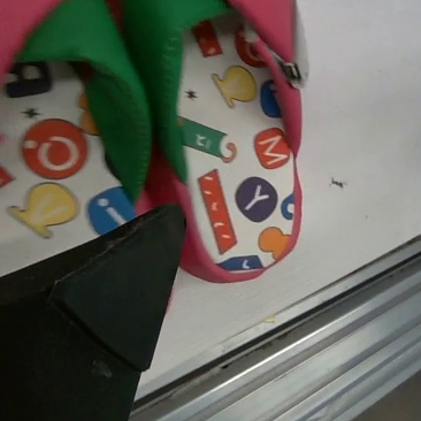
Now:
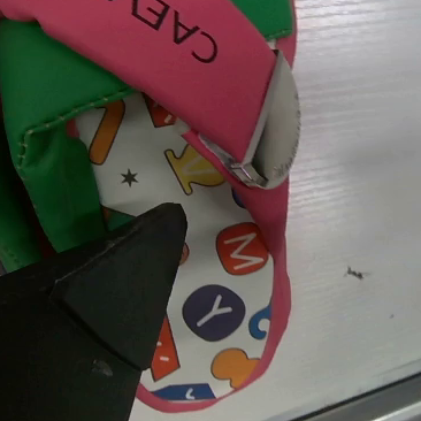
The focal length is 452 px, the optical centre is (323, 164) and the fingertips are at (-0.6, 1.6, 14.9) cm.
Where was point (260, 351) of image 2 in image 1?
[290, 229]
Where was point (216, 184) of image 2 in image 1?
[250, 99]
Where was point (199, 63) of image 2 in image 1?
out of view
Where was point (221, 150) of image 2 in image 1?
[276, 54]
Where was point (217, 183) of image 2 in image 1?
[250, 98]
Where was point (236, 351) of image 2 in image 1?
[274, 229]
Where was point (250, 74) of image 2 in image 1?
[286, 4]
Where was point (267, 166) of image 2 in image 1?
[303, 73]
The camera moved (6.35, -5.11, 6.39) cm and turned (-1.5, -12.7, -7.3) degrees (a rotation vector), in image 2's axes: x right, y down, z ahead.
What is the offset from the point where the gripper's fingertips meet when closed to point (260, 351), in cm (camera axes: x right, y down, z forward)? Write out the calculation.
In image 1: (290, 229)
Lens distortion: small
With the camera's turn undone = (290, 229) rotated by (1.5, 12.7, 7.3) degrees = (383, 219)
Shift in y = 219 - 351 = -132 px
Pixels from centre = 219 - 164 = 55 px
Depth = (focal length · move down - pixels from centre · move ahead) / shift = (452 · (-5.11) - 55 · 6.39) / (-132) = (-2309.72 - 351.45) / (-132) = -2661.17 / (-132) = 20.2 cm
Right of the camera = (x - centre x) · depth / focal length = (260 - 323) · 20.2 / 452 = -2.8 cm
Down from the camera = (y - centre y) · depth / focal length = (351 - 164) · 20.2 / 452 = 8.4 cm
Offset = (right, down, depth) - fingertips = (-2.8, 8.4, 20.2) - (-0.6, 1.6, 14.9) = (-2.2, 6.8, 5.3) cm
Between the fingers? no
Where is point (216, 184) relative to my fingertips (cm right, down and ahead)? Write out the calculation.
In image 1: (250, 99)
Lens distortion: small
With the camera's turn undone = (250, 99) rotated by (1.5, 12.7, 7.3) degrees = (360, 85)
Shift in x = 360 - 216 = 144 px
Pixels from centre = 360 - 323 = 37 px
Depth = (focal length · move right - pixels from centre · move ahead) / shift = (452 · 6.35 - 37 · 6.39) / 144 = (2870.2 - 236.43) / 144 = 2633.77 / 144 = 18.3 cm
Right of the camera = (x - centre x) · depth / focal length = (216 - 323) · 18.3 / 452 = -4.3 cm
Down from the camera = (y - centre y) · depth / focal length = (184 - 164) · 18.3 / 452 = 0.8 cm
Offset = (right, down, depth) - fingertips = (-4.3, 0.8, 18.3) - (-0.6, 1.6, 14.9) = (-3.7, -0.8, 3.4) cm
Between the fingers? no
